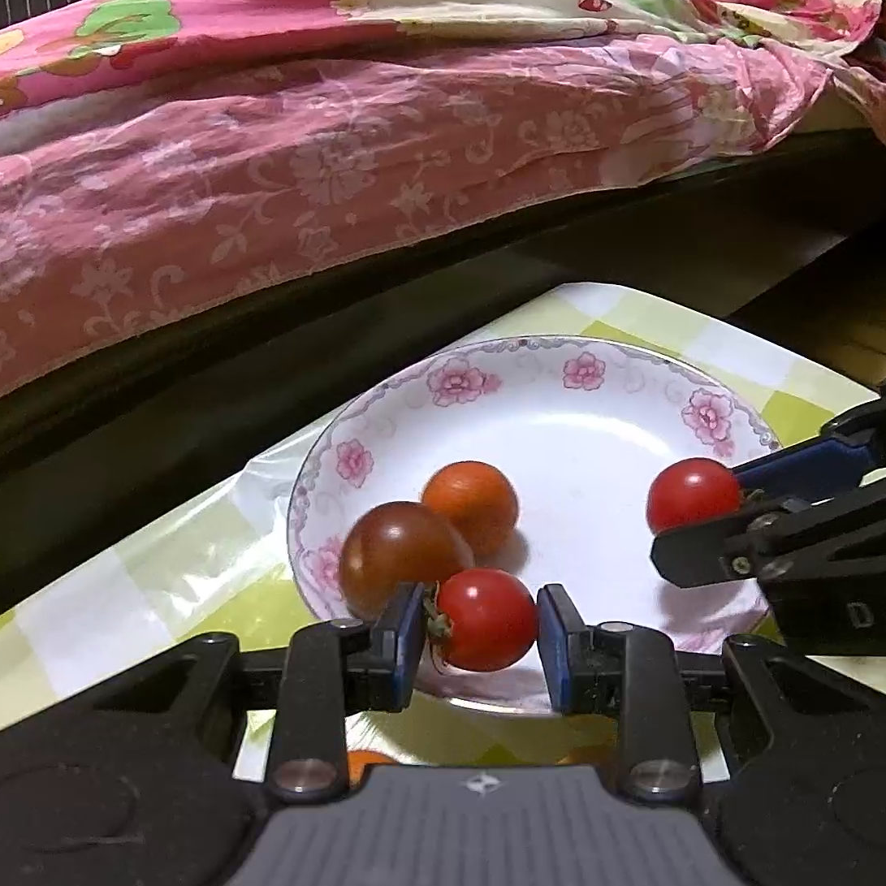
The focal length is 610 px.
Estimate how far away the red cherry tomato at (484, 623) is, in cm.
15.2
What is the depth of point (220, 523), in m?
0.242
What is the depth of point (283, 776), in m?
0.060
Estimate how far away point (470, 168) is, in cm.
31.3
